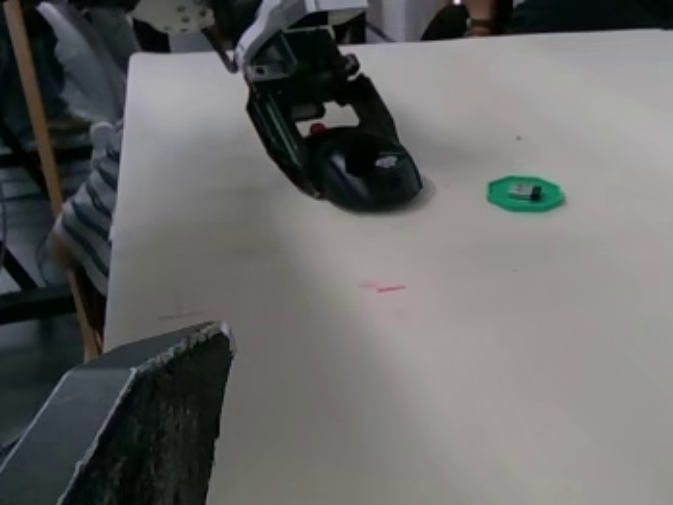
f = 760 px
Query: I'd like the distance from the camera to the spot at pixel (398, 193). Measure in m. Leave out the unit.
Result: 0.454
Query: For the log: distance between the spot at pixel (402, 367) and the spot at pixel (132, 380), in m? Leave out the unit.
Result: 0.248
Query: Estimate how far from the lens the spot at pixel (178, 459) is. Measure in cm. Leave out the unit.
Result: 8.3
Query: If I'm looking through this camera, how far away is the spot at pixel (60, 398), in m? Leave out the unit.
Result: 0.072
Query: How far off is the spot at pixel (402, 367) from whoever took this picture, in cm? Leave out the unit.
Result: 31.3
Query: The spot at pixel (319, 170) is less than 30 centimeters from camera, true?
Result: nope
